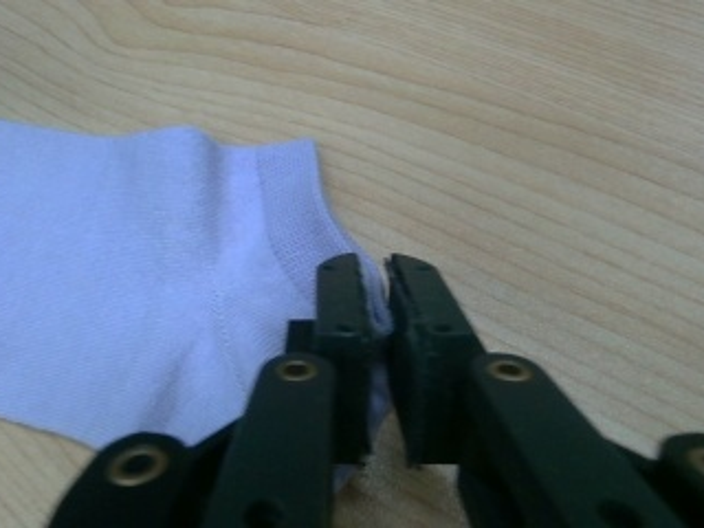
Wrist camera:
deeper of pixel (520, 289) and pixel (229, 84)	pixel (229, 84)
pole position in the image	no pole in view
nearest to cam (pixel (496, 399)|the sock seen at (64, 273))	pixel (496, 399)
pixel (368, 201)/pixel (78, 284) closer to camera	pixel (78, 284)
